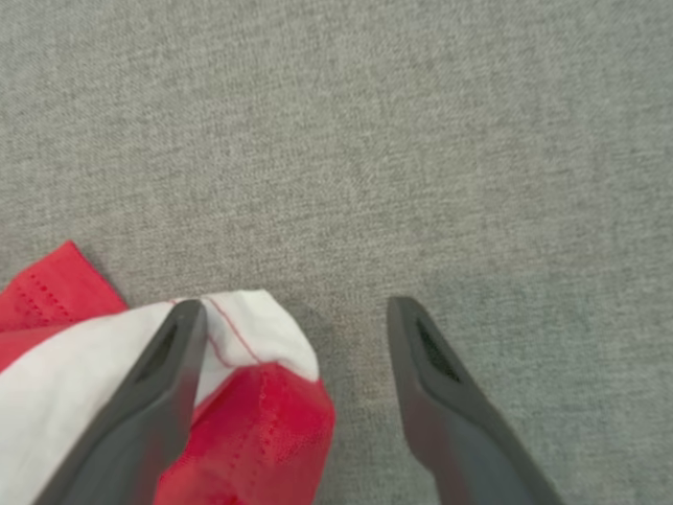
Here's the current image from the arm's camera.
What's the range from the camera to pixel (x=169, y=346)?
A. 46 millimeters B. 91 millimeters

B.

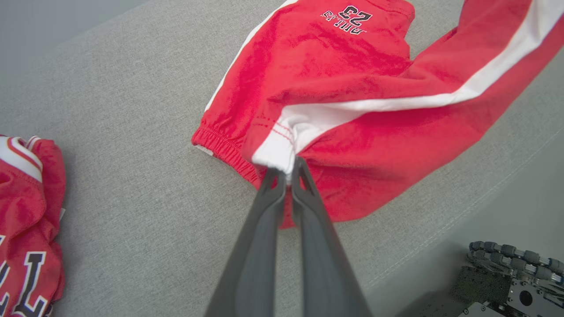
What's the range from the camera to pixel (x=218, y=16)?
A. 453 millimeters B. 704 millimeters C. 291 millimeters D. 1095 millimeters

C.

